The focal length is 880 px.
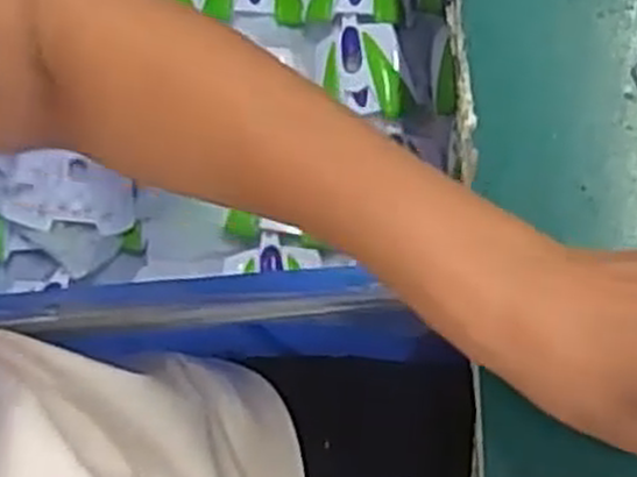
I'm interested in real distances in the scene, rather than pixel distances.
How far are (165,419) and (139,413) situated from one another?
0.042 feet

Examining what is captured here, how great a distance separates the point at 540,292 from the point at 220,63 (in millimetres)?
147

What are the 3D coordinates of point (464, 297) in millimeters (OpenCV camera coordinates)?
(48, 19, 288)

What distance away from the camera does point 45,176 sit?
2.788 feet

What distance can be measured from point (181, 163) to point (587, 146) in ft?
0.542

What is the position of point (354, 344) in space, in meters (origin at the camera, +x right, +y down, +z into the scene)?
(0.025, 0.068, 0.563)

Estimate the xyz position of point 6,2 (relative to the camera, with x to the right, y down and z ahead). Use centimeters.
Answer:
(-10.6, -8.4, 36.3)

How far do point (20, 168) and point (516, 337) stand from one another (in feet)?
2.152

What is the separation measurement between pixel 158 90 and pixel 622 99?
18.8 centimetres

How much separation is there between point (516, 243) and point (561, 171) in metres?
0.084

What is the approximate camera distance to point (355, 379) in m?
0.552

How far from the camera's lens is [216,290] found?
1.487 ft

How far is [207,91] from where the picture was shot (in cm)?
34.4

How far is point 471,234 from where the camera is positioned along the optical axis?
11.72 inches

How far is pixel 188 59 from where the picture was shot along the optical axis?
34.6 cm

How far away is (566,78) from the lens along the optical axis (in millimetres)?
381

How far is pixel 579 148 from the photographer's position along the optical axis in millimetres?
367

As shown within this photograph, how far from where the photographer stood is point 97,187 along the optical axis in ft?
2.787
